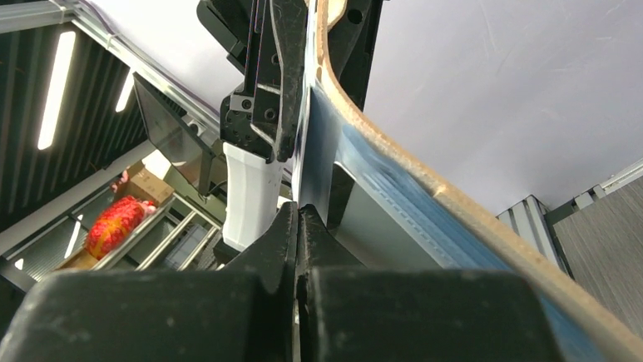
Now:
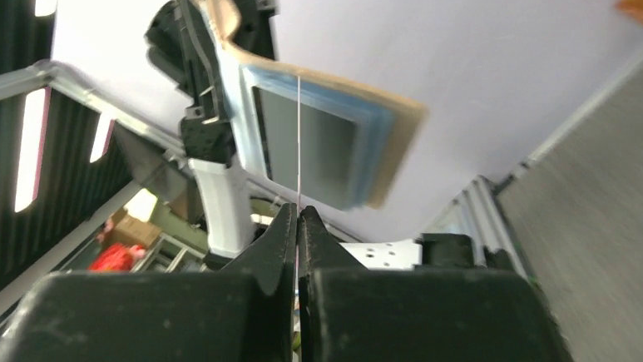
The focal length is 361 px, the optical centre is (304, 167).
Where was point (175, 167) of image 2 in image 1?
[194, 133]
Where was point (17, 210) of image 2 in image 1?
[40, 147]
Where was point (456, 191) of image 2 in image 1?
[501, 208]
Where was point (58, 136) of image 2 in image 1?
[86, 81]
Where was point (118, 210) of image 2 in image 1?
[135, 163]
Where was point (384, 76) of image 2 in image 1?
[443, 65]
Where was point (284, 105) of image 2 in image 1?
moved
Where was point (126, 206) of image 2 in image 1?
[143, 161]
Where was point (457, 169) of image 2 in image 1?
[508, 183]
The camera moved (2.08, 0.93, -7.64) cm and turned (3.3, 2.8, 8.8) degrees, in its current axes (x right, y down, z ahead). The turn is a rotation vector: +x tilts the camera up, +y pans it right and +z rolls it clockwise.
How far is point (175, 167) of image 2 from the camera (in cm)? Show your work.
In image 1: (194, 133)
Lens distortion: small
Without the rotation = (194, 133) rotated by (-3.3, -2.8, -8.8) degrees = (172, 172)
Disparity in y = 172 - 167 = 5 px, too small to triangulate
Estimated depth ≈ 68.2 cm
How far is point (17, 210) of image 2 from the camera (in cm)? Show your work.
In image 1: (40, 147)
Lens distortion: small
Without the rotation = (40, 147) rotated by (-3.3, -2.8, -8.8) degrees = (13, 211)
Disparity in x = 13 - 17 = -4 px, too small to triangulate
Estimated depth ≈ 296.9 cm
